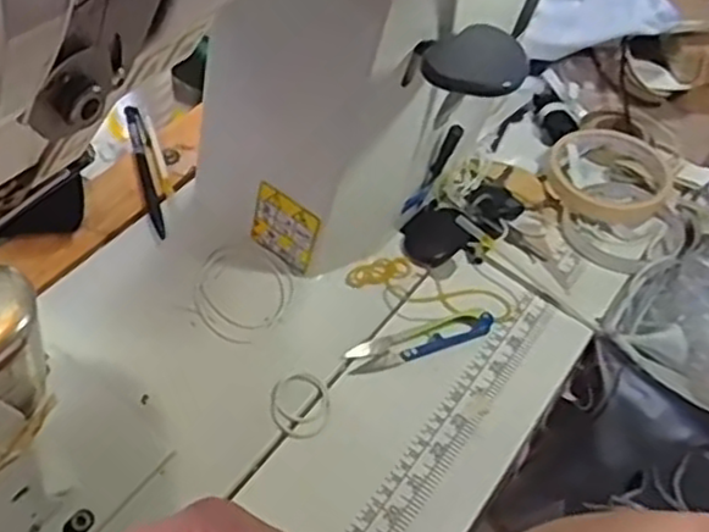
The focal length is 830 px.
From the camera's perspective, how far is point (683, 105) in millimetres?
742

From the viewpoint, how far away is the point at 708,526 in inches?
15.28

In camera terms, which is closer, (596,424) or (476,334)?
(476,334)

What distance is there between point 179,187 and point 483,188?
23.1cm

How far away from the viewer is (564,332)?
57.6 cm

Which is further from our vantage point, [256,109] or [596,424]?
[596,424]

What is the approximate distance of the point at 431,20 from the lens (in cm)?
42.3

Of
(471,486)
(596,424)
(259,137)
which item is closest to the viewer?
(471,486)

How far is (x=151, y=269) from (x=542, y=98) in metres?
0.374

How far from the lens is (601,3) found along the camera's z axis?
2.463ft

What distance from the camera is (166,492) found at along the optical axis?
459 mm

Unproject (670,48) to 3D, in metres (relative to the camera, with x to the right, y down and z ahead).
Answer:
(0.273, -0.191, 0.746)

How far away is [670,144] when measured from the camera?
2.325ft

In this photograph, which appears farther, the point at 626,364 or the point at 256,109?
the point at 626,364

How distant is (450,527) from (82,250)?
293mm

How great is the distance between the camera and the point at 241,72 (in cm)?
50.9

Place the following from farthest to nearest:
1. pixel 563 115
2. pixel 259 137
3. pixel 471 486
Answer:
pixel 563 115
pixel 259 137
pixel 471 486

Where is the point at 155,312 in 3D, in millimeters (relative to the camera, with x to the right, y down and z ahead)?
(-129, 30, 525)

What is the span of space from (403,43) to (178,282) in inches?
8.71

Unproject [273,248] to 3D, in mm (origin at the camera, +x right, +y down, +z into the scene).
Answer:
(-57, -13, 573)

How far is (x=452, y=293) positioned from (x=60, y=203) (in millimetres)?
275

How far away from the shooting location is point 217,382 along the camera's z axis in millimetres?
508

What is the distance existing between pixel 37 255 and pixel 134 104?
164mm
